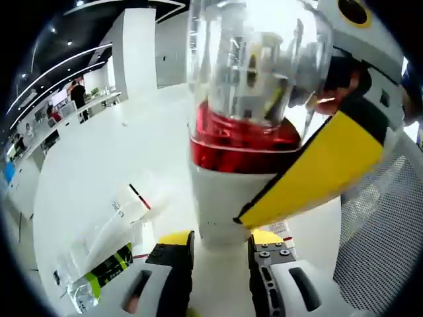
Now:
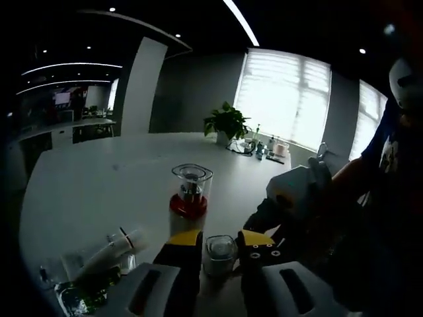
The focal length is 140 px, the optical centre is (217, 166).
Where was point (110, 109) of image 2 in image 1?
[113, 85]
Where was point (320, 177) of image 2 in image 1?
moved
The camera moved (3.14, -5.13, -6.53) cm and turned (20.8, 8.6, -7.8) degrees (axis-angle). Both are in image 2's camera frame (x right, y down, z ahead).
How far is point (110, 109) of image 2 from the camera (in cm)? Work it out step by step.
Match in image 1: (113, 85)
Lens distortion: too large to triangulate
Depth by eye ≈ 337.1 cm
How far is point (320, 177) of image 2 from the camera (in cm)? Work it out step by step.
Match in image 1: it moved, so can't triangulate
Depth by eye ≈ 13.3 cm
